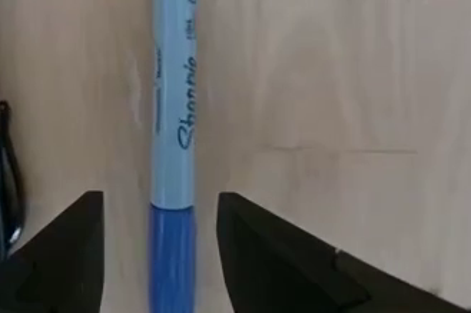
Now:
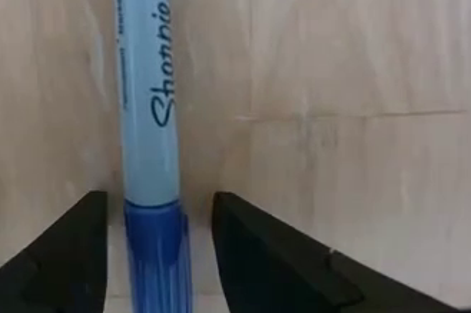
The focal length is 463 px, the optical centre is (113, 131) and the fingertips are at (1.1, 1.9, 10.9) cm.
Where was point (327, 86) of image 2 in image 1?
[310, 127]
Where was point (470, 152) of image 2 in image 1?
[414, 183]
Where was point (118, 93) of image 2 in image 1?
[152, 122]
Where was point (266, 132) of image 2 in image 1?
[264, 159]
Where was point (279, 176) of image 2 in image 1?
[272, 193]
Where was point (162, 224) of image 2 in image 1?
[178, 224]
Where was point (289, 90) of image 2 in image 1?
[282, 129]
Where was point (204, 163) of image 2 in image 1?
[213, 179]
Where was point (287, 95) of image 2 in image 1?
[280, 132]
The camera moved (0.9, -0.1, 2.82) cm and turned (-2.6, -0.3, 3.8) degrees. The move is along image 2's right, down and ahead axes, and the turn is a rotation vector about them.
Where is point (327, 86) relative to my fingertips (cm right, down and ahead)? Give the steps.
Match in image 1: (310, 127)
Lens distortion: small
With the camera's turn undone = (310, 127) rotated by (2.6, 0.3, -3.8) degrees = (312, 93)
Disparity in x = 312 − 327 = -15 px
Pixels from centre = 312 − 113 = 199 px
Depth = (focal length × move right − pixels from centre × move ahead) ÷ disparity = (463 × 0.9 − 199 × 2.82) ÷ (-15) = (416.7 − 561.18) ÷ (-15) = -144.48 ÷ (-15) = 9.6 cm
Right of the camera = (x − centre x) × depth ÷ focal length = (327 − 113) × 9.6 ÷ 463 = 4.4 cm
Down from the camera = (y − centre y) × depth ÷ focal length = (86 − 131) × 9.6 ÷ 463 = -0.9 cm
From the fingertips = (right, down, depth) − fingertips = (4.4, -0.9, 9.6) − (1.1, 1.9, 10.9) = (3.3, -2.8, -1.3) cm
Between the fingers? no
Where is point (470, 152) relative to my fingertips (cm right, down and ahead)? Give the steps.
Match in image 1: (414, 183)
Lens distortion: small
With the camera's turn undone = (414, 183) rotated by (2.6, 0.3, -3.8) degrees = (419, 142)
Disparity in x = 419 − 470 = -51 px
Pixels from centre = 419 − 113 = 306 px
Depth = (focal length × move right − pixels from centre × move ahead) ÷ disparity = (463 × 0.9 − 306 × 2.82) ÷ (-51) = (416.7 − 862.92) ÷ (-51) = -446.22 ÷ (-51) = 8.7 cm
Right of the camera = (x − centre x) × depth ÷ focal length = (470 − 113) × 8.7 ÷ 463 = 6.7 cm
Down from the camera = (y − centre y) × depth ÷ focal length = (152 − 131) × 8.7 ÷ 463 = 0.4 cm
From the fingertips = (right, down, depth) − fingertips = (6.7, 0.4, 8.7) − (1.1, 1.9, 10.9) = (5.6, -1.5, -2.2) cm
Between the fingers? no
